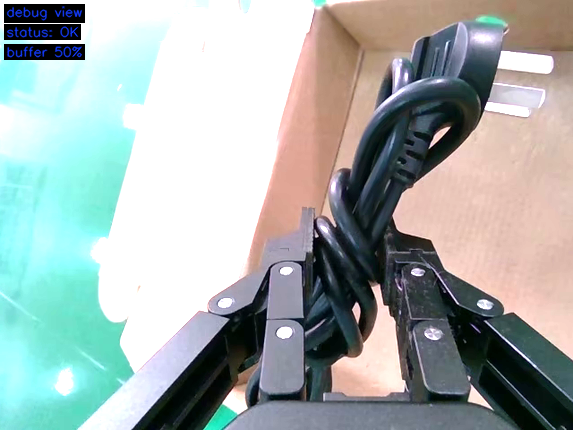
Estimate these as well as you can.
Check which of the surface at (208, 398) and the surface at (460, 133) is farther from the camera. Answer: surface at (460, 133)
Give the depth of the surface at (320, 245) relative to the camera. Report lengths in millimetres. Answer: 144
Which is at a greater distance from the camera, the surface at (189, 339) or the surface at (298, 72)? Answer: surface at (298, 72)
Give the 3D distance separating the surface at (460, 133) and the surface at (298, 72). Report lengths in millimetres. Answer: 135
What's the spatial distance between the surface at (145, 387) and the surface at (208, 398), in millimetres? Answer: 20
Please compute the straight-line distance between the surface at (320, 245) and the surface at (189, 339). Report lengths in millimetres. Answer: 63
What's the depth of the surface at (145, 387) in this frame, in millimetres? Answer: 84
